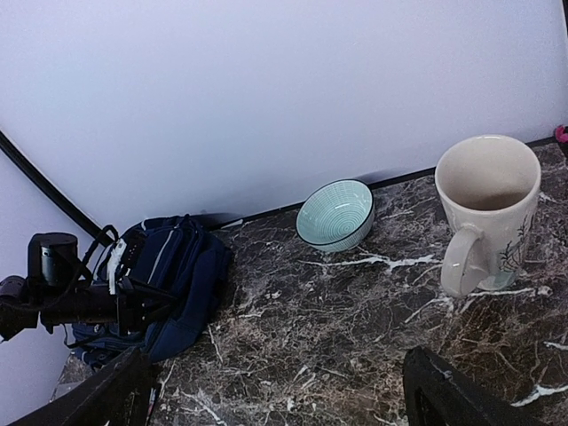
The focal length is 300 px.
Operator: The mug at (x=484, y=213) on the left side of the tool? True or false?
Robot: False.
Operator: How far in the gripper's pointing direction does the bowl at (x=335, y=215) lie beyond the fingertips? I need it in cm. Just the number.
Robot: 32.2
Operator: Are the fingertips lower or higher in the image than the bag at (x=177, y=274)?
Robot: Lower.
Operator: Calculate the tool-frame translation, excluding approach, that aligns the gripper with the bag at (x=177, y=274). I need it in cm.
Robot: left by 16.7 / down by 21.5
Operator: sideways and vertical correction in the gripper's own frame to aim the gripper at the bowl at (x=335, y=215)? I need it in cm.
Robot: right by 8.2 / down by 9.8
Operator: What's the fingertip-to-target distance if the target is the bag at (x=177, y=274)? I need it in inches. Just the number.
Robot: 16.9
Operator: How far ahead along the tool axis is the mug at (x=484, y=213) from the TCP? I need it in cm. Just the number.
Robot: 10.2
